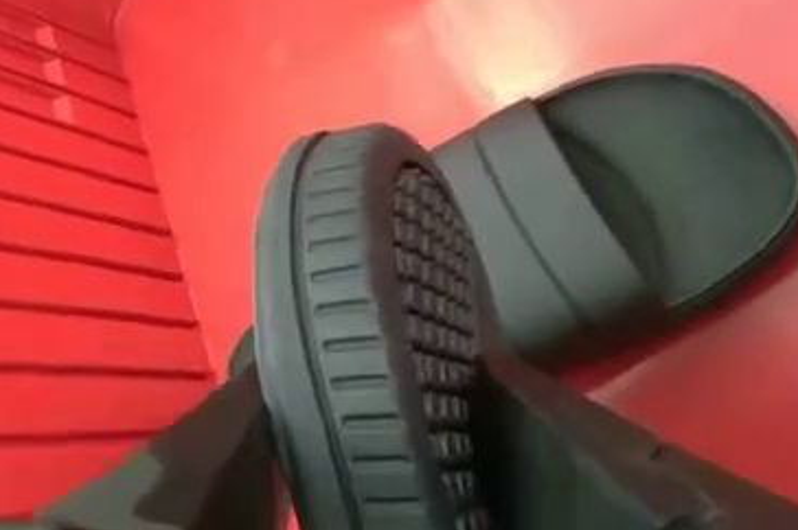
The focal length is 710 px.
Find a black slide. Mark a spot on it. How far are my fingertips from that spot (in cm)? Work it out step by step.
Where the fingertips would meet: at (384, 389), depth ≈ 11.0 cm
Black slide: at (632, 182), depth ≈ 23.7 cm
Forward = object depth - fingertip depth = 23.7 - 11.0 = 12.7 cm
Right of the fingertips ≈ 9.5 cm
Down from the fingertips ≈ -4.7 cm
Straight-line distance = √(forward² + right² + down²) = √(12.7² + 9.5² + (-4.7)²) = 16.5 cm
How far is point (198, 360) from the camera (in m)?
0.384
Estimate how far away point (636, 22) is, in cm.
27.2
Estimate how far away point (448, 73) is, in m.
0.326
